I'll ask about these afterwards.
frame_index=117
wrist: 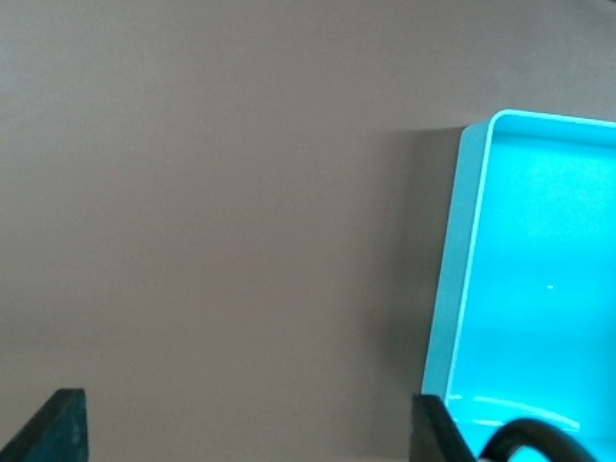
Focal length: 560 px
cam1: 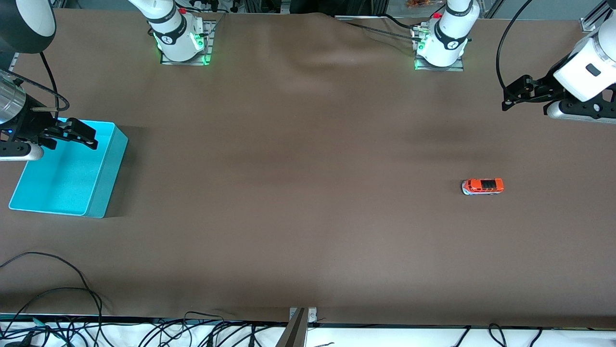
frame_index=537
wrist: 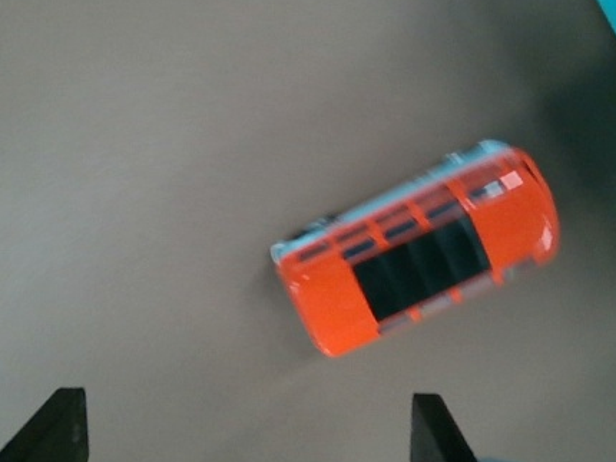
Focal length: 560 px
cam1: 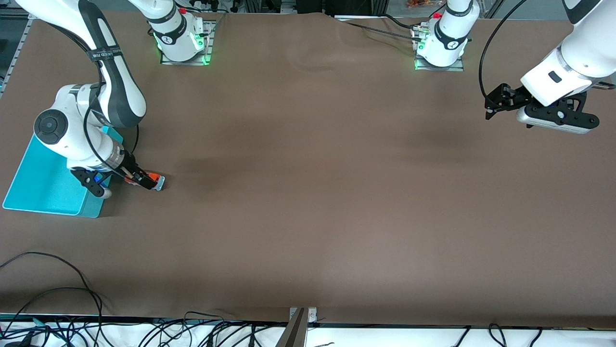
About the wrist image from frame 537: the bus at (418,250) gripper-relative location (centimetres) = right by 6.2, then up by 3.4, then forward by 5.8
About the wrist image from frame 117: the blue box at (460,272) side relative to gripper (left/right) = right
